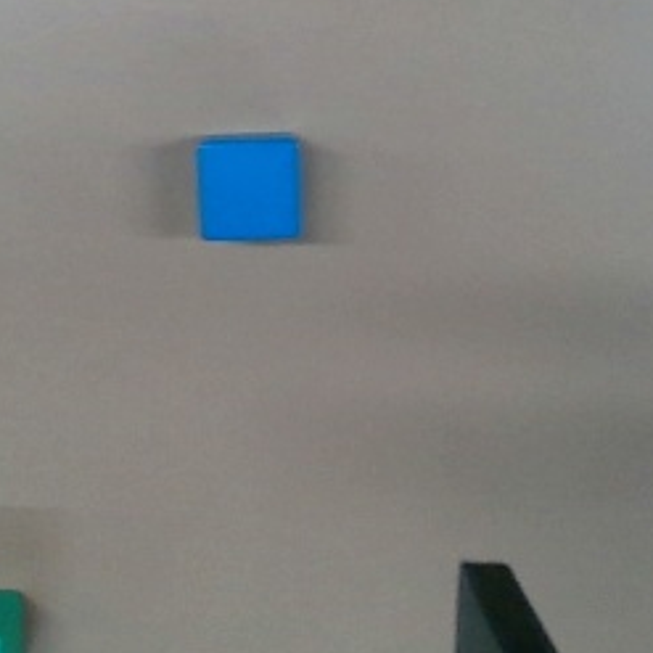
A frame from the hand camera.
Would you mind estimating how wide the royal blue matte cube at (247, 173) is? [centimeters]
roughly 5.0 centimeters
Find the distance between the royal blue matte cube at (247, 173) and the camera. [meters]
roughly 0.507 meters
